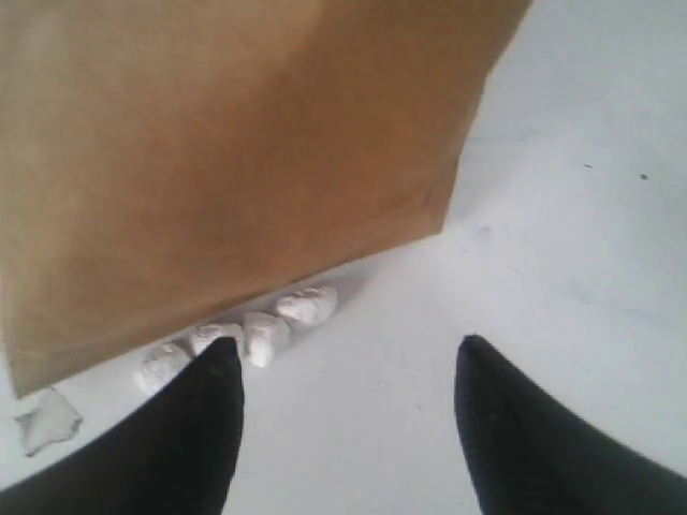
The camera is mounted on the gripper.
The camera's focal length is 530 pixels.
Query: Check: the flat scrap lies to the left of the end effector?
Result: yep
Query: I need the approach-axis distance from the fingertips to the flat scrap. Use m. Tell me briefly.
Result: Around 0.072 meters to go.
